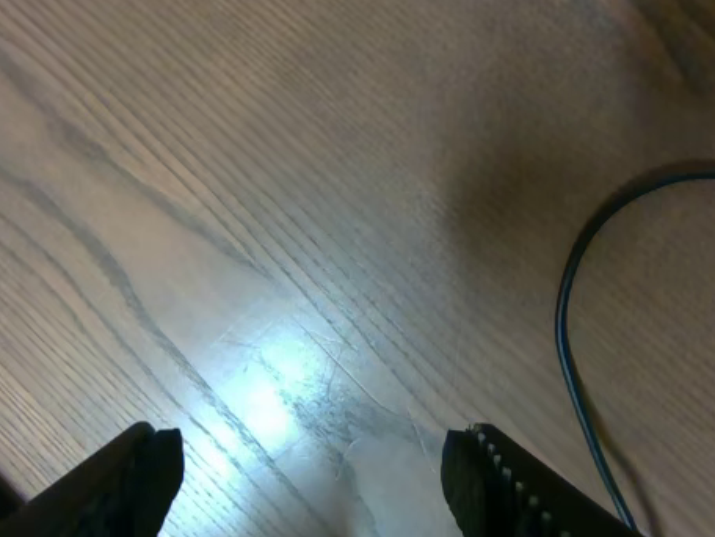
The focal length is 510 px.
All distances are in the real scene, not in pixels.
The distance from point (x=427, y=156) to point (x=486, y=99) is 4 centimeters.
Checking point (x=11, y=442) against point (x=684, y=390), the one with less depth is point (x=684, y=390).
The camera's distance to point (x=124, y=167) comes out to 26 centimeters.
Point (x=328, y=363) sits 25 centimeters from the camera.
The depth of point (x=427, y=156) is 24 centimeters.
